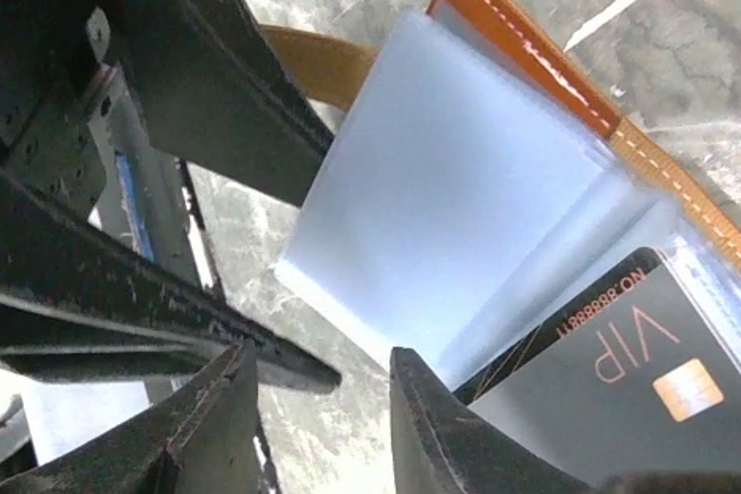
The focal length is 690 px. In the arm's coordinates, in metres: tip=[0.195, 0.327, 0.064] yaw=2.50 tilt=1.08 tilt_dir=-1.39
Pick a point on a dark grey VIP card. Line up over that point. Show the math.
Dark grey VIP card: at (629, 402)
Spot straight below the gripper: (486, 319)
Gap right in the picture ≈ 0.047 m
Gap up in the picture ≈ -0.003 m
Picture right, in the arm's axes = (cos(yaw), sin(yaw)) = (cos(2.50), sin(2.50)) = (-0.801, 0.598)
Picture up, in the arm's axes = (-sin(yaw), cos(yaw)) = (-0.598, -0.801)
Move = gap right * picture right + gap up * picture up = 0.047 * (-0.801, 0.598) + (-0.003) * (-0.598, -0.801) = (-0.036, 0.031) m
New position = tip + move = (0.195, 0.327) + (-0.036, 0.031) = (0.159, 0.358) m
Distance to move = sqrt((-0.036)^2 + 0.031^2) = 0.048 m
Lined up before the move (within 0.02 m)? 0.048 >= 0.02, so no
